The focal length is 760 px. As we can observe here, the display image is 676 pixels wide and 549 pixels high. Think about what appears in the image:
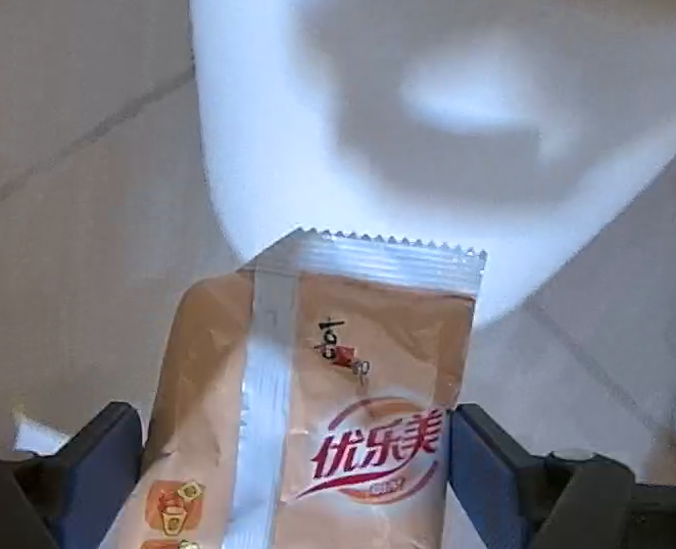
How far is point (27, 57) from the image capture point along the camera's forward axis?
0.468 metres

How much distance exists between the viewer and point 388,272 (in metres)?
0.136

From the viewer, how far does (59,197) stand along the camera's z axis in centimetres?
42.6

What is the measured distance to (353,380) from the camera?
0.418ft

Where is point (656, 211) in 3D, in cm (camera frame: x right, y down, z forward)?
(22.3, -4.1, 49.3)

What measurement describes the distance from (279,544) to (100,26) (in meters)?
0.457

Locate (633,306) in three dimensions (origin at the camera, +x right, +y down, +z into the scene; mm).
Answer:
(189, 22, 457)

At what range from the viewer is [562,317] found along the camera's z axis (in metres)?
0.445

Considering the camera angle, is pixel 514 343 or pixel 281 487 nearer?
pixel 281 487

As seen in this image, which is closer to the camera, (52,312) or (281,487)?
(281,487)

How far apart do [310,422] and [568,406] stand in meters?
0.331

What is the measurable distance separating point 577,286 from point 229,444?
1.222 feet

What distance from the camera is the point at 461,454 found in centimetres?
12.5

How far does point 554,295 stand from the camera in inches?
17.73

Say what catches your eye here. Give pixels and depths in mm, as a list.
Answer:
- pink milk-tea sachet [334,452]: 124 mm

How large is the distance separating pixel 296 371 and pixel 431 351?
0.079ft

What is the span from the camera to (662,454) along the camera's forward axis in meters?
0.415

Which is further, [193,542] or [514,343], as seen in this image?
[514,343]
